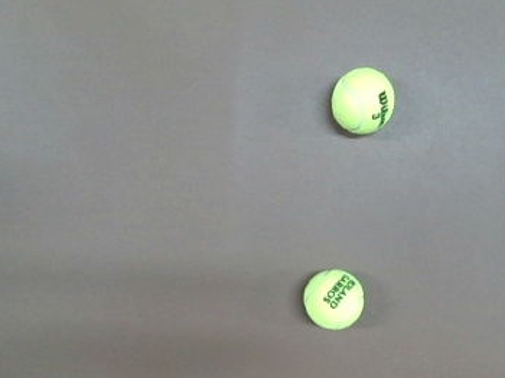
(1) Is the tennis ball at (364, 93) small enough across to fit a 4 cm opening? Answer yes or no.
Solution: no
